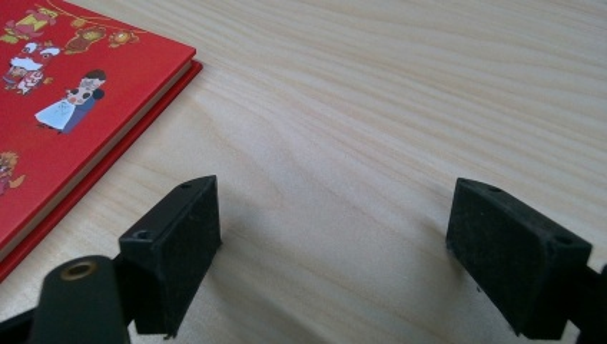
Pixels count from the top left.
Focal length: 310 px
<question>What's the camera's distance to the spot at pixel column 119, row 80 in inches? Leave out the unit.</question>
<answer>4.9</answer>
<question>I need to know if the spot at pixel column 204, row 139 is closer than 2 in to the camera.</question>
<answer>No</answer>
<question>How much distance separates the camera from the spot at pixel column 504, row 182 in inches? Leave out the unit.</question>
<answer>4.5</answer>
